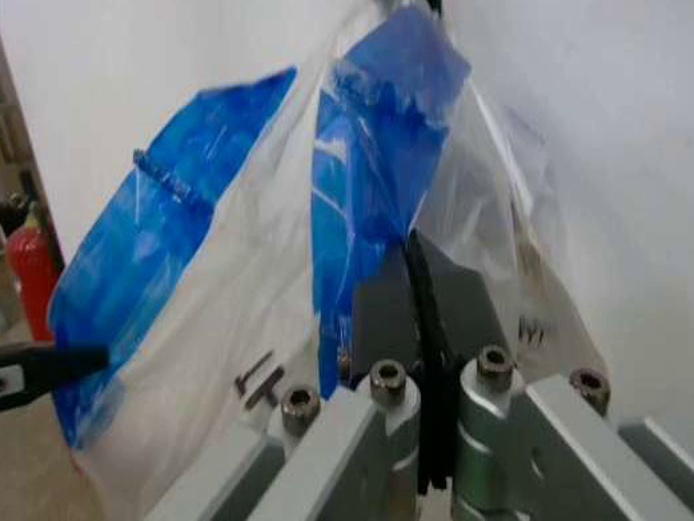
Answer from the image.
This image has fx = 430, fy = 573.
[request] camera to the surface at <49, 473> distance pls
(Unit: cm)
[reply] 109.4
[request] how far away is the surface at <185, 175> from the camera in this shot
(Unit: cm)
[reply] 24.8
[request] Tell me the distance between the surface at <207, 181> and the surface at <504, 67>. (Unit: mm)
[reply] 316
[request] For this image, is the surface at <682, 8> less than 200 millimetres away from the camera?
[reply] No
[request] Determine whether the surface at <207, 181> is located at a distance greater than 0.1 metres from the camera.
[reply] Yes
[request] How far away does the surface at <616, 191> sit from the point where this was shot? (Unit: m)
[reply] 0.405
